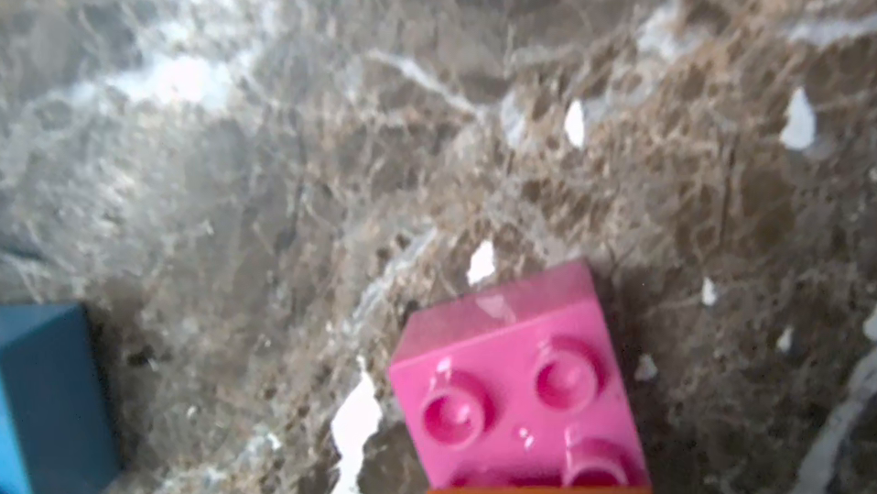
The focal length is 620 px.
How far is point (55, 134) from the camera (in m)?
0.098
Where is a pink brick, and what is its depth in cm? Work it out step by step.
Location: (503, 367)
Opposite edges: (410, 433), (619, 370)
Size in the image = √((619 - 410)² + (433 - 370)²) = 218 px
Real size ≈ 3.1 cm
Distance from the camera = focal length × real size / size in the image = 620 × 3.1 / 218 = 8.8 cm
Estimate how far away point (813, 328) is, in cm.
10.7
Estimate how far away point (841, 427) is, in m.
0.112
